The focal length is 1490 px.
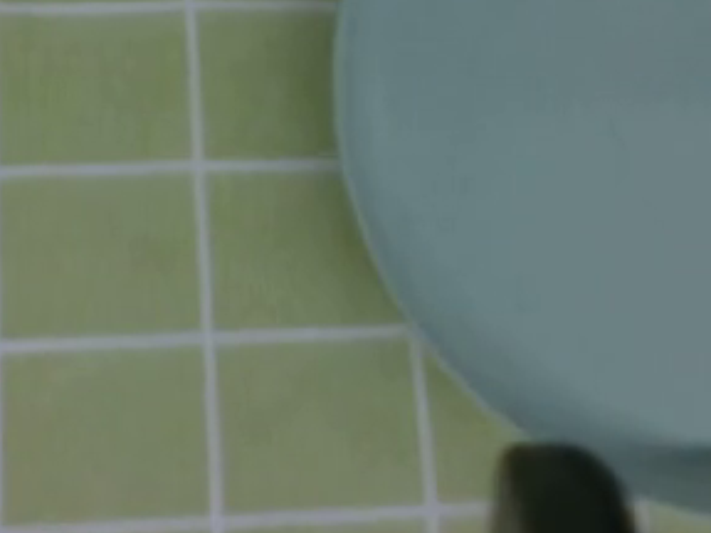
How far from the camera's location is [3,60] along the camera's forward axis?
0.361 meters

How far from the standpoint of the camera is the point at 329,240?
37.0 centimetres

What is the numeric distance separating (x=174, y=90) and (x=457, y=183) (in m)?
0.075

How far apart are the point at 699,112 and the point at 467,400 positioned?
101 millimetres

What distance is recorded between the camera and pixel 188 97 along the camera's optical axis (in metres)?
0.370

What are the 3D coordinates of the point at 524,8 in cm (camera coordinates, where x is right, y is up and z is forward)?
(4.4, 6.8, 39.6)

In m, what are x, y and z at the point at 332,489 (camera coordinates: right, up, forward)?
(-0.006, -0.052, 0.356)

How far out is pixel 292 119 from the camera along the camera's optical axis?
1.231 feet

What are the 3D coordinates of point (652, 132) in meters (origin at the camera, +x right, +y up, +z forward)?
(0.076, 0.035, 0.397)

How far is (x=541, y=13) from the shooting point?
0.397 meters

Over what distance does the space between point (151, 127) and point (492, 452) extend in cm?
11.4

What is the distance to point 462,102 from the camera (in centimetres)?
38.6

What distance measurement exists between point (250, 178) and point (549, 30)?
0.090m

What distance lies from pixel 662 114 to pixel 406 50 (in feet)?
0.227

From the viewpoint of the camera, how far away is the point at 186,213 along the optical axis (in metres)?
0.363

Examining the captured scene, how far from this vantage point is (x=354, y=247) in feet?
1.220

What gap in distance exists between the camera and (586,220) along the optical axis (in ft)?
1.267

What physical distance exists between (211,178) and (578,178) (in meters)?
0.094
